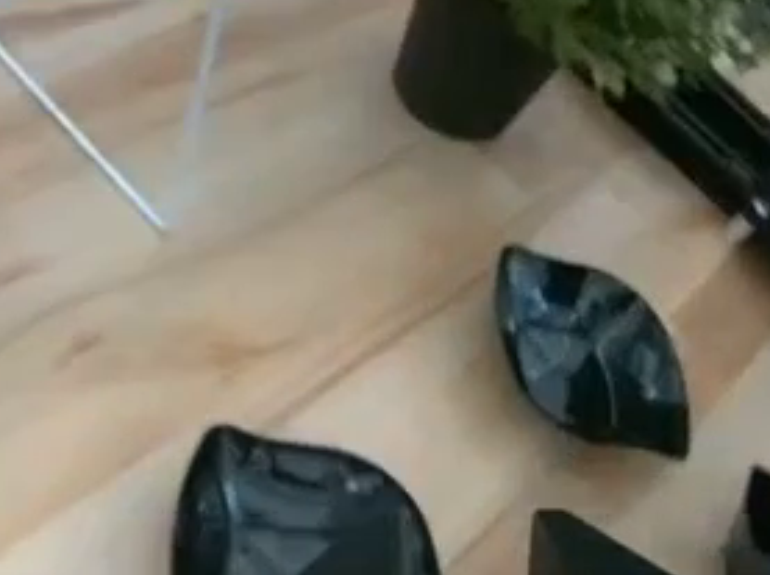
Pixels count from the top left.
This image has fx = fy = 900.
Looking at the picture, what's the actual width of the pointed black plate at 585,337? The width of the pointed black plate at 585,337 is 8 cm.
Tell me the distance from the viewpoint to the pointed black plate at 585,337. Seen from the camera, the pointed black plate at 585,337 lies at a depth of 37 cm.
